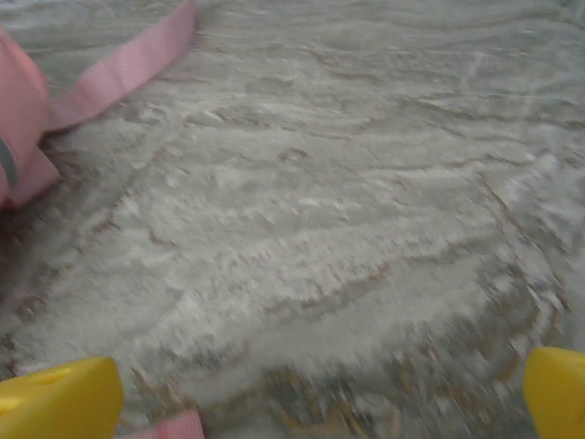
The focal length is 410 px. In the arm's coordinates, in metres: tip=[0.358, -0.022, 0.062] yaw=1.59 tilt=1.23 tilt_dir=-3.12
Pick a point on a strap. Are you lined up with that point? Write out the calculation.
Strap: pixel (126, 66)
Spot straight below the gripper: (326, 437)
Offset right in the picture: about -0.125 m
Offset up in the picture: about 0.221 m
Picture right, in the arm's axes = (cos(yaw), sin(yaw)) = (cos(1.59), sin(1.59)) = (-0.019, 1.000)
Picture up, in the arm's axes = (-sin(yaw), cos(yaw)) = (-1.000, -0.019)
Move = offset right * picture right + offset up * picture up = -0.125 * (-0.019, 1.000) + 0.221 * (-1.000, -0.019) = (-0.219, -0.129) m
Goal = tip + move = (0.358, -0.022) + (-0.219, -0.129) = (0.139, -0.151) m
Distance to move = sqrt((-0.219)^2 + (-0.129)^2) = 0.254 m
Lined up (within 0.02 m)? 0.254 >= 0.02, so no
